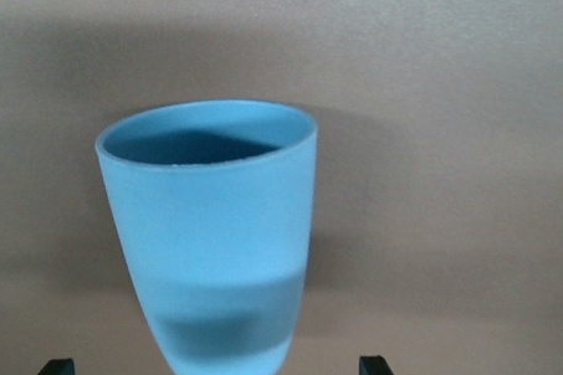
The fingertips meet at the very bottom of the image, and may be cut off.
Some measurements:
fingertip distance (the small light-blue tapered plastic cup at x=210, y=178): 7 centimetres.
